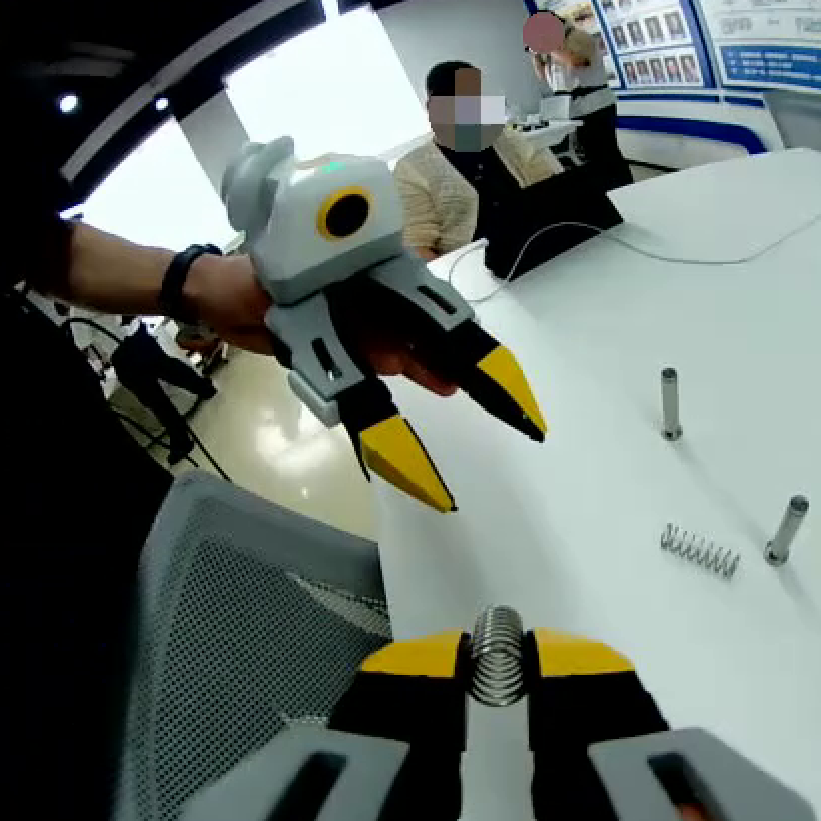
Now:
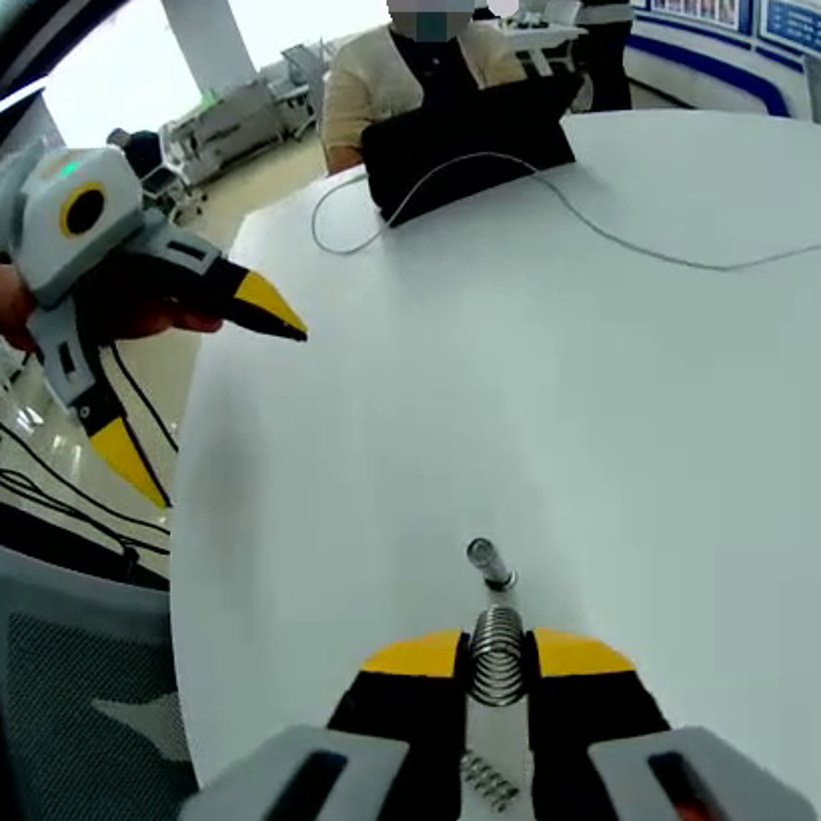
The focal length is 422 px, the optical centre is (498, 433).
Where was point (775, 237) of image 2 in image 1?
[773, 235]
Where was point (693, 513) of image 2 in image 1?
[773, 378]
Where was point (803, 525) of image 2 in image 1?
out of view
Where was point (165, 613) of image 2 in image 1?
[373, 556]
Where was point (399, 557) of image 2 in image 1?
[598, 442]
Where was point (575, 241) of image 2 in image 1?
[644, 266]
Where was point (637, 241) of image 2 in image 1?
[684, 258]
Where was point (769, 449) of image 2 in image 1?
[806, 341]
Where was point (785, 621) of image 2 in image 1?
out of view
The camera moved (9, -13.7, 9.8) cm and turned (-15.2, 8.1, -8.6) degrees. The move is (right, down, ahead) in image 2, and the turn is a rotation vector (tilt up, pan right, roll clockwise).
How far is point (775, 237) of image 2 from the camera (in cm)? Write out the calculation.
In image 1: (773, 235)
Lens distortion: too large to triangulate
Depth ≈ 31.2 cm
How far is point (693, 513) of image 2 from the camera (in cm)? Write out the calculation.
In image 1: (773, 378)
Lens distortion: too large to triangulate
Depth ≈ 20.9 cm
